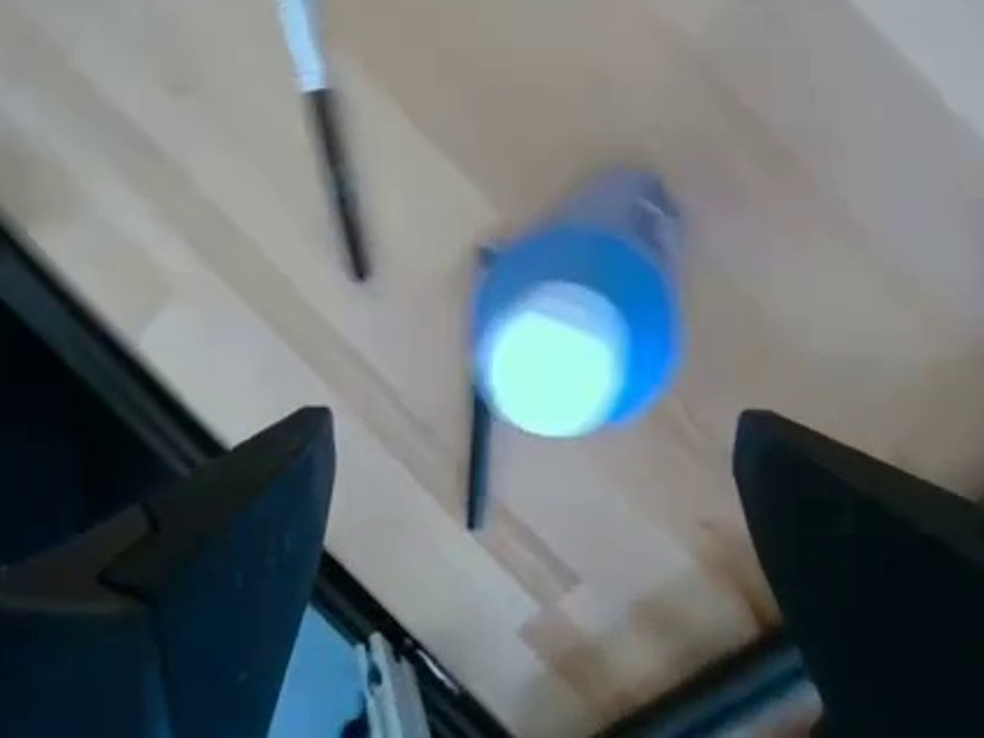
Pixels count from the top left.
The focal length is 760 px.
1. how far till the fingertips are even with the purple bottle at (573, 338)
Estimated 4.0 cm.
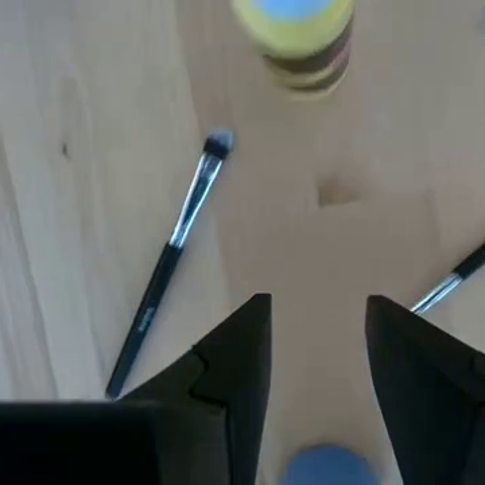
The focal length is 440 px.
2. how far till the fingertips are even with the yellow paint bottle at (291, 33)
Estimated 1.8 cm.
